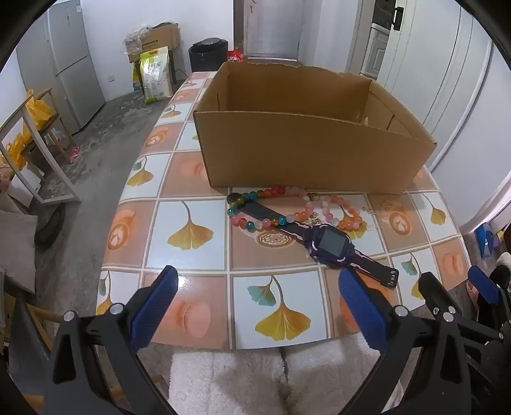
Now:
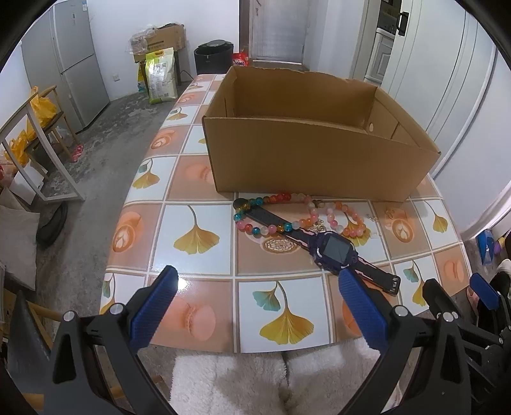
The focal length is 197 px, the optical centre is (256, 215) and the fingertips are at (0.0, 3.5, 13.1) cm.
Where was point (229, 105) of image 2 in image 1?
[223, 100]
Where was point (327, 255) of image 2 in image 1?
[322, 248]
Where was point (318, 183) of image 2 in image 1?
[313, 176]
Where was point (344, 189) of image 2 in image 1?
[340, 182]
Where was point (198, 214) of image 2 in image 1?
[192, 210]
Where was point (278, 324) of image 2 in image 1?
[273, 320]
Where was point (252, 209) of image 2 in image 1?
[246, 203]
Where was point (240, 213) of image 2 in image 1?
[233, 207]
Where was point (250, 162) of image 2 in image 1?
[243, 155]
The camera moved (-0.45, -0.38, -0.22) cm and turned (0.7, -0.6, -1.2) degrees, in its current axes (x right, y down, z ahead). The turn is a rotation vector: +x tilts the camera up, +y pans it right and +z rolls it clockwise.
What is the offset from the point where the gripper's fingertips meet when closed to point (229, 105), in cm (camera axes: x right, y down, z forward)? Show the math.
In image 1: (223, 100)
Lens distortion: too large to triangulate
Depth by eye ≈ 27.1 cm
Right of the camera ≈ -4.1 cm
Down from the camera ≈ -17.2 cm
Offset = (right, down, depth) − fingertips = (-4.1, -17.2, 27.1) − (0.0, 3.5, 13.1) = (-4.1, -20.7, 14.0) cm
Is that point where the fingertips would close? no
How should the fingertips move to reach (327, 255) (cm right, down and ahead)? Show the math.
In image 1: (322, 248)
Lens distortion: small
With the camera's turn undone = (322, 248) rotated by (-0.7, 0.6, 1.2) degrees = (324, 252)
Shift in x = 324 − 327 = -3 px, too small to triangulate
Depth by eye ≈ 19.3 cm
Right of the camera ≈ 7.4 cm
Down from the camera ≈ 4.2 cm
Offset = (right, down, depth) − fingertips = (7.4, 4.2, 19.3) − (0.0, 3.5, 13.1) = (7.4, 0.7, 6.2) cm
Is that point where the fingertips would close? no
